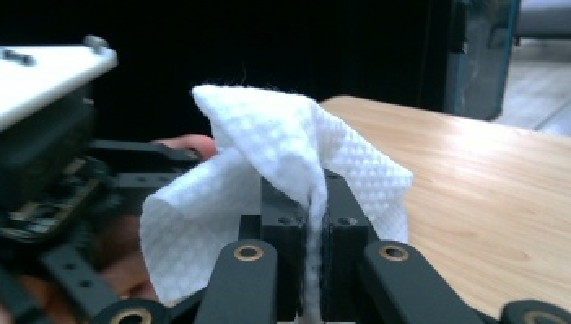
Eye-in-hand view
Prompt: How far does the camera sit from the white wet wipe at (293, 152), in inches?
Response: 3.4in

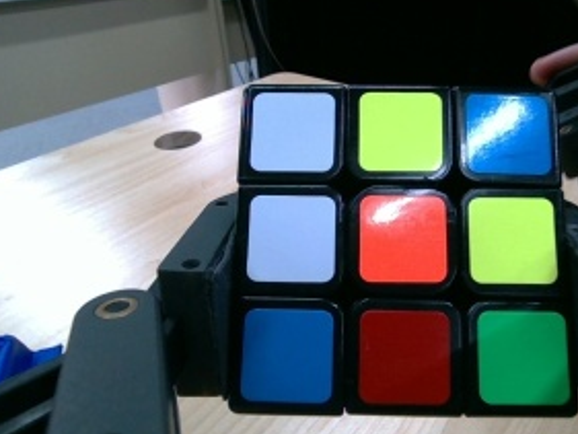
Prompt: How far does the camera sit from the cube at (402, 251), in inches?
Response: 3.2in

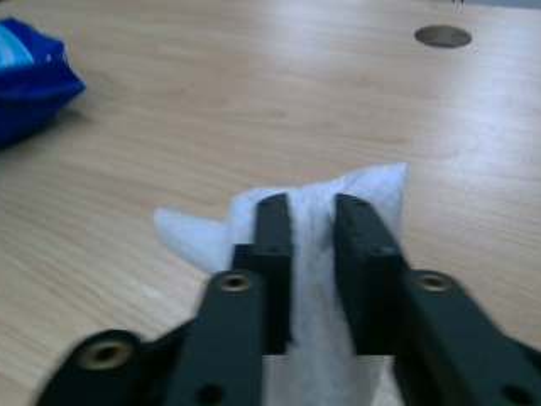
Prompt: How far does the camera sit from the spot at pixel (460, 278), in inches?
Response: 6.6in

